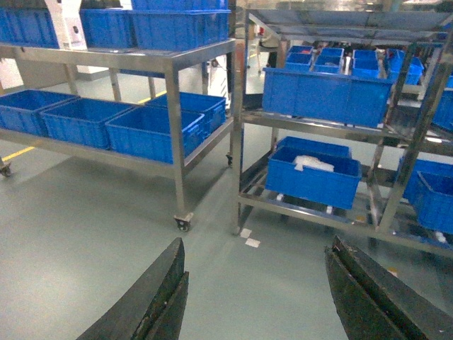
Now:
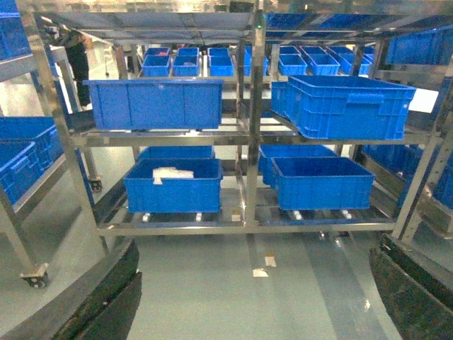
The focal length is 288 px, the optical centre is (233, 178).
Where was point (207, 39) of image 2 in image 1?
[377, 39]
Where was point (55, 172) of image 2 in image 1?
[212, 142]
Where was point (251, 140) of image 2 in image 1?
[414, 145]
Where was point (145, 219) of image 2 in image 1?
[278, 199]
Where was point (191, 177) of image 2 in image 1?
[331, 170]
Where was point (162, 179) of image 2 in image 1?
[303, 166]
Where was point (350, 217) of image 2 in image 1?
out of view
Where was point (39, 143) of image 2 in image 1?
[206, 116]
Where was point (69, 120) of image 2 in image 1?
[244, 99]
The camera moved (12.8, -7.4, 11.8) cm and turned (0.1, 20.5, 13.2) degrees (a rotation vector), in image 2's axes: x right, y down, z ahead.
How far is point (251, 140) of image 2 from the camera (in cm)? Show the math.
Match in image 1: (414, 145)
Lens distortion: small
Without the rotation = (414, 145) rotated by (-0.1, -20.5, -13.2) degrees = (283, 126)
Disparity in x = 283 - 251 = 32 px
Pixels from centre = 283 - 233 = 50 px
Depth = (focal length * move right - pixels from centre * move ahead) / disparity = (288 * 12.8 - 50 * 11.8) / 32 = (3686.4 - 590) / 32 = 3096.4 / 32 = 96.8 cm
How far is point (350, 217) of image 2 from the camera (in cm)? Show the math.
Match in image 1: out of view, so can't triangulate
Estimated depth ≈ 128.3 cm
